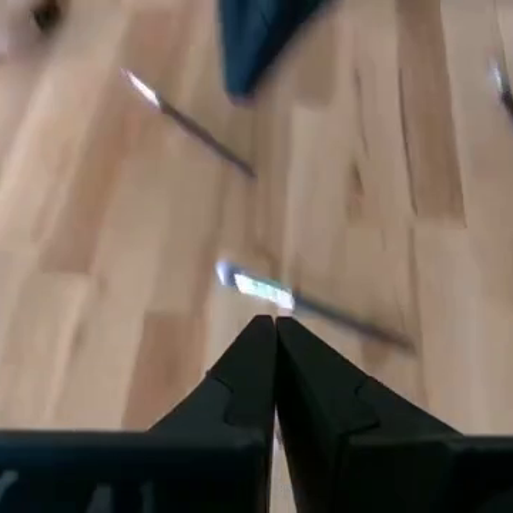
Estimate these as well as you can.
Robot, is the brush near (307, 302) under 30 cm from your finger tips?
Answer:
Yes.
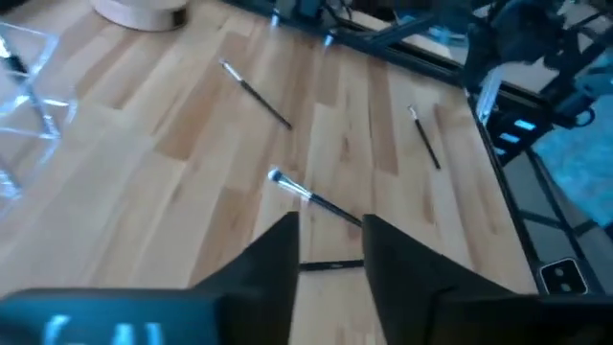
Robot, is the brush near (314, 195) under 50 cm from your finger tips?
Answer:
Yes.
